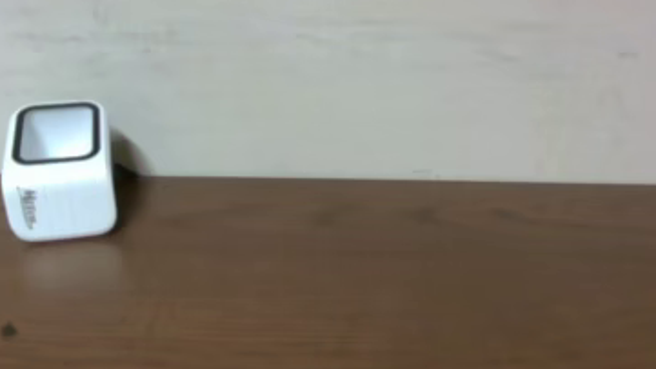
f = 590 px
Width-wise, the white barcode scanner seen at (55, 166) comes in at 9 cm.
